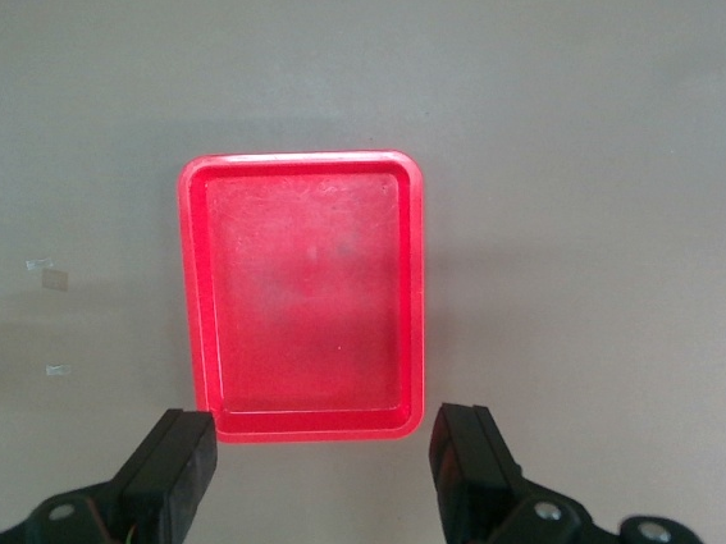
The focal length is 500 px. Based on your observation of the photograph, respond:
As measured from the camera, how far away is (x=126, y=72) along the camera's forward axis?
0.533 m

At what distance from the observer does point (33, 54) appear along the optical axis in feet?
1.732

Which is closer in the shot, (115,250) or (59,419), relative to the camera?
(115,250)

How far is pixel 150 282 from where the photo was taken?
1.897ft

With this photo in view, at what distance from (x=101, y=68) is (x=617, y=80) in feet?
1.863

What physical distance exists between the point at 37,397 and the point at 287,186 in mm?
405

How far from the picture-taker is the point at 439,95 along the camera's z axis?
54.1 cm

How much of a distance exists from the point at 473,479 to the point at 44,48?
24.07 inches

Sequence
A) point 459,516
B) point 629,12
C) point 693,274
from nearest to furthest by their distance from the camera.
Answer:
point 459,516
point 629,12
point 693,274

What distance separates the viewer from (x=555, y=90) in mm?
541

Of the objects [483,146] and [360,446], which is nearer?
[483,146]

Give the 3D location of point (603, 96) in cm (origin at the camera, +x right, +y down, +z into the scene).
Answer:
(26.7, -19.5, 54.3)

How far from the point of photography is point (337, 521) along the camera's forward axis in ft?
2.101

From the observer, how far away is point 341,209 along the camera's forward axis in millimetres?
562

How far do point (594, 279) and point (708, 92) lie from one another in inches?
9.42

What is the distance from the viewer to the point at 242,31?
526mm

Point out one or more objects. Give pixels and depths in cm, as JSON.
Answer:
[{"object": "bare red plastic tray", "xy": [301, 295], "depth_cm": 58.1}]

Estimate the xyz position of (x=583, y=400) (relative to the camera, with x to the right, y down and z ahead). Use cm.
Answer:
(27.1, 15.8, 61.3)
